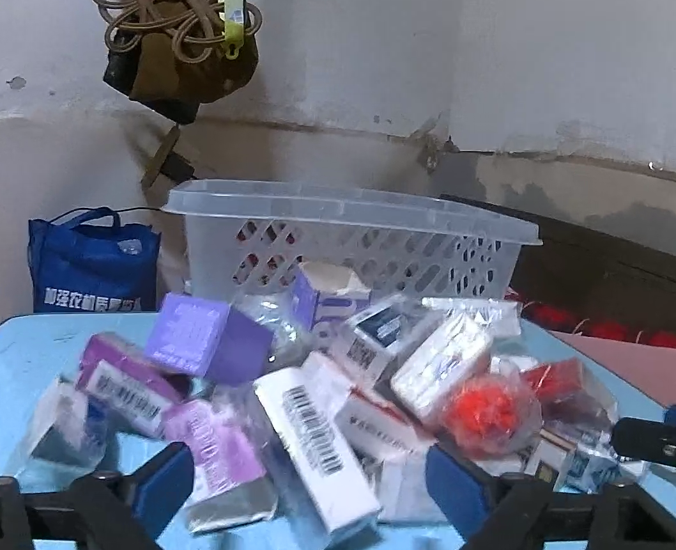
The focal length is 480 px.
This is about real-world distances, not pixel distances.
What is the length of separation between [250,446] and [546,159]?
1.217 metres

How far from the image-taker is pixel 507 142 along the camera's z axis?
50.07 inches

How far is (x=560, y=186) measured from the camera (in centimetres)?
114.7

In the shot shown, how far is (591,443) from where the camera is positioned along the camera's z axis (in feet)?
0.749

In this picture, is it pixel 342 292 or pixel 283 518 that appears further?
pixel 342 292

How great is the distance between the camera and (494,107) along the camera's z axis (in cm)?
130.2

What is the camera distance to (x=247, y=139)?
42.21 inches

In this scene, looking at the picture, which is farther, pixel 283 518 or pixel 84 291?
pixel 84 291

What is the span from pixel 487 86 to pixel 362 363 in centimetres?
131.7

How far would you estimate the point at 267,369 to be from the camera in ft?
0.818

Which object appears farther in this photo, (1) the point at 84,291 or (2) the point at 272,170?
(2) the point at 272,170

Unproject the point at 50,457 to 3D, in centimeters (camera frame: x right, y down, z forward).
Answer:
(-12.6, 7.6, 17.0)

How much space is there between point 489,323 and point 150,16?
727 mm

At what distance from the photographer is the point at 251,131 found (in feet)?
3.517

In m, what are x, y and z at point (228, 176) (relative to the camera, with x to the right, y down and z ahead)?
(-0.247, -0.231, 1.064)

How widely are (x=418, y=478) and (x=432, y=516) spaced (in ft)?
0.078

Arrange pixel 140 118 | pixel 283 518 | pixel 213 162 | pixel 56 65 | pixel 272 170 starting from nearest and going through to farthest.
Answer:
1. pixel 283 518
2. pixel 56 65
3. pixel 140 118
4. pixel 213 162
5. pixel 272 170

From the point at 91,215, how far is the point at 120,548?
0.944m

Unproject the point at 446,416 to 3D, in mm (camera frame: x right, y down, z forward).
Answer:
(51, 65, 213)

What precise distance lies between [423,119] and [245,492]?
1.351 m

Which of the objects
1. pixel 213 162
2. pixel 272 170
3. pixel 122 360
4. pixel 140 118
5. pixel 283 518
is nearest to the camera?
pixel 283 518

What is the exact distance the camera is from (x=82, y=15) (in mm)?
771

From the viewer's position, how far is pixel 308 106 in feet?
3.762
